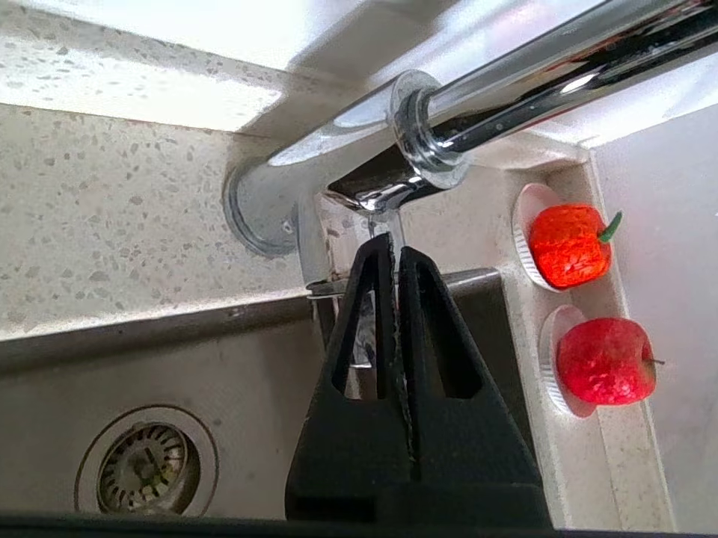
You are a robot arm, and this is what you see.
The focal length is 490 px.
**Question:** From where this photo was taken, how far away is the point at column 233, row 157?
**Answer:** Looks like 235 millimeters.

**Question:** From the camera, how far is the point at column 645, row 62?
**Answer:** Close to 128 millimeters.

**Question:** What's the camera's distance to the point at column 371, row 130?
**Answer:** It's about 174 millimeters away.

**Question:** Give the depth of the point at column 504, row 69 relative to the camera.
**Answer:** The point at column 504, row 69 sits about 149 millimeters away.

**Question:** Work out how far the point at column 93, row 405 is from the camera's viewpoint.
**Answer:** The depth is 382 millimeters.

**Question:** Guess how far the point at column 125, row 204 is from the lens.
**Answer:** The point at column 125, row 204 sits about 194 millimeters away.

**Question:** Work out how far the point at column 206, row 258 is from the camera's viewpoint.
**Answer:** It's about 215 millimeters away.

